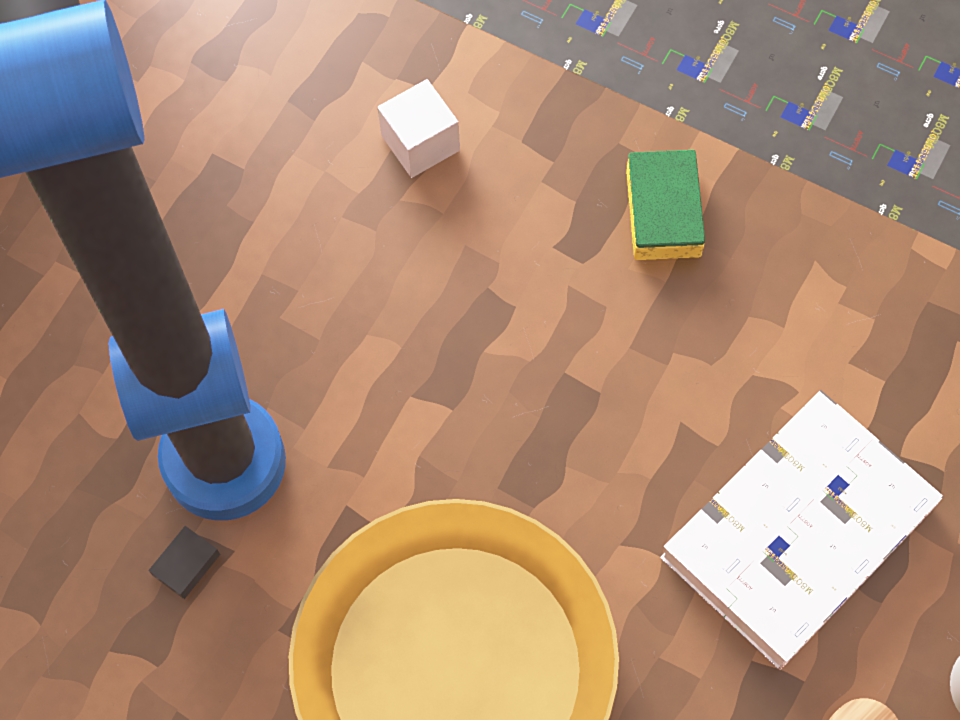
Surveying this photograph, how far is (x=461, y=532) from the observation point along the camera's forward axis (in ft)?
4.12

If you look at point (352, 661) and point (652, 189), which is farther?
point (652, 189)

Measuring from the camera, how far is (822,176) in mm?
2443

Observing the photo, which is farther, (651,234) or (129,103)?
(651,234)

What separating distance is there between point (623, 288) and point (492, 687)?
0.34 metres

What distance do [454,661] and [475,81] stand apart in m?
0.51

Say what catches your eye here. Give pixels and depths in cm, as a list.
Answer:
- block (184, 562): 125.3 cm
- book (800, 528): 123.8 cm

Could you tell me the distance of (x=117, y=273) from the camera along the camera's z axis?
930 millimetres

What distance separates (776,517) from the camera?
1241 mm

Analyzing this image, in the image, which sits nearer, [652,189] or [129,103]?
[129,103]

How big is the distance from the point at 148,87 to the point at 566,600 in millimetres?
580

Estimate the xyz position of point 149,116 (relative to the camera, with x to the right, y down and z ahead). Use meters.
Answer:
(-0.286, -0.210, 1.419)

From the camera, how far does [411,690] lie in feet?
4.02

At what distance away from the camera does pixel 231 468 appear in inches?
48.67

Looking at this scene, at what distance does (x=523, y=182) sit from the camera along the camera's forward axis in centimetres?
138.9

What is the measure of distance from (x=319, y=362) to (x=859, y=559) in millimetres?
451

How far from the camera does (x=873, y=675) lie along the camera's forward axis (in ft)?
4.03

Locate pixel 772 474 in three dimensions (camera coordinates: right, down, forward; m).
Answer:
(0.223, 0.087, 1.254)
